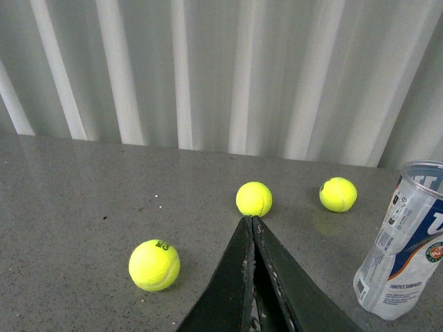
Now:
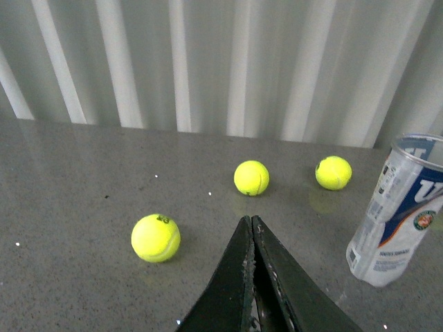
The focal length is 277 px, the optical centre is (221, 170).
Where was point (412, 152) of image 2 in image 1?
[423, 180]
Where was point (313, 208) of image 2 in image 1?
[317, 232]
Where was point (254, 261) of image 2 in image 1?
on the gripper
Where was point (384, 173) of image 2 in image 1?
[394, 203]
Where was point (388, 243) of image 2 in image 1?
[399, 275]
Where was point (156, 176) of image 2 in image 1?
[156, 196]
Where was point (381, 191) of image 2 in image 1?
[391, 222]
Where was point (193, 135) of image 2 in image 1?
[194, 153]
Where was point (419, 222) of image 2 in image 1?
[432, 253]
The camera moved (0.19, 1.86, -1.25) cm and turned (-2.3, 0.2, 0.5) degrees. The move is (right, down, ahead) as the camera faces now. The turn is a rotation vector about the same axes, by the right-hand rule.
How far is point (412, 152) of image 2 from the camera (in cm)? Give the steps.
Match in image 1: (423, 180)
Lens distortion: small
Corrected for the turn = (423, 180) rotated by (2.3, -0.2, -0.5) degrees = (421, 167)
Disparity in y = 167 − 152 = 15 px
Pixels from centre = 167 − 170 = -3 px
Depth = (focal length × move down − pixels from centre × move ahead) ÷ disparity = (277 × 1.86 − (-3) × (-1.25)) ÷ 15 = (515.22 − 3.75) ÷ 15 = 511.47 ÷ 15 = 34.1 cm
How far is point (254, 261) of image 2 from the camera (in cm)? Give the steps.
Match in image 1: it moves with the camera, so can't triangulate
Estimated depth ≈ 8.0 cm
